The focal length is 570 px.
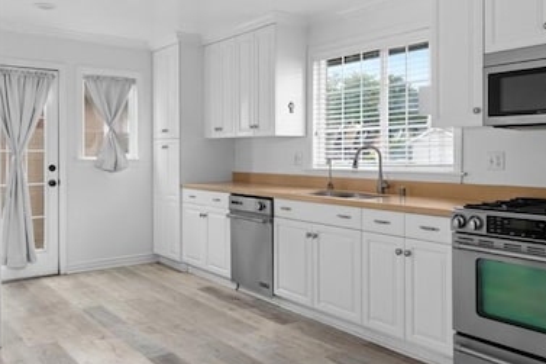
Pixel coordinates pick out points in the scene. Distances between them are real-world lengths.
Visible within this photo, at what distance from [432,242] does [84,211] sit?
12.3ft

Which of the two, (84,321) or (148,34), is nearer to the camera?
(84,321)

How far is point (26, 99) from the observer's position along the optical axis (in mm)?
5280

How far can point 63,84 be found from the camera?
5.52 meters

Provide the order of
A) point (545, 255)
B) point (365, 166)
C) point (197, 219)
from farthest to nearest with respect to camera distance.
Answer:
point (197, 219) → point (365, 166) → point (545, 255)

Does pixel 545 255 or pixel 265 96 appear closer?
pixel 545 255

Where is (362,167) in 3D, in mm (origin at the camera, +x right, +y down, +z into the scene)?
(731, -121, 4647)

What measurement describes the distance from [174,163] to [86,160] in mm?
896

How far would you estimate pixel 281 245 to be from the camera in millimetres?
4410

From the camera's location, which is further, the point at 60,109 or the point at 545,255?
the point at 60,109

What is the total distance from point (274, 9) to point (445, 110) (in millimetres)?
1930

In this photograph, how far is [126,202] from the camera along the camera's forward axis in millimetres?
6000

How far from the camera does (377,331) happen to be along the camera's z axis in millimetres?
3624

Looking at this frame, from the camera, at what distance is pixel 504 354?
114 inches

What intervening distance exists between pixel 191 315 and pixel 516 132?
258cm

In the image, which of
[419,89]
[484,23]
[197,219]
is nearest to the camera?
[484,23]

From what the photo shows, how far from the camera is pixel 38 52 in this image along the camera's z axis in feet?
17.6

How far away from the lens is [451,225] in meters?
3.12

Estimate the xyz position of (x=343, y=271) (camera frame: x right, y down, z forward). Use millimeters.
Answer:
(472, 597, 3826)

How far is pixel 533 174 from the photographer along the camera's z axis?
348 centimetres

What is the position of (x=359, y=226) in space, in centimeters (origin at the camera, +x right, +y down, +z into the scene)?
(56, 29, 370)

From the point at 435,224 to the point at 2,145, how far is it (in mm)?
3990

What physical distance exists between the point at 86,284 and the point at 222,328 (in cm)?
181
